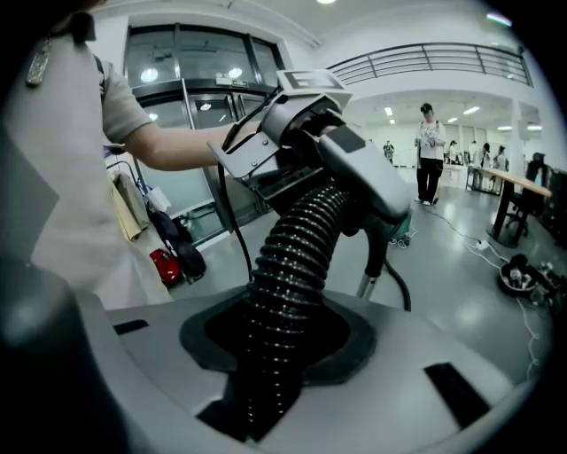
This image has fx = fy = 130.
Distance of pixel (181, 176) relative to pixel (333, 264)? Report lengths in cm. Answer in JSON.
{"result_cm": 232.0}
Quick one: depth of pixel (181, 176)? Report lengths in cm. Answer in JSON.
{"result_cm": 170.0}
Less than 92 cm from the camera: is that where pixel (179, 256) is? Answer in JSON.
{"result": false}
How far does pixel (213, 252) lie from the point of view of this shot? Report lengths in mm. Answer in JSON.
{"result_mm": 1914}
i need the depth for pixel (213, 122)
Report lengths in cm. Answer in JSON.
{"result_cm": 179.7}
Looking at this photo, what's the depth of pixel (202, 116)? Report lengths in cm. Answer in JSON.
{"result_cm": 164.5}
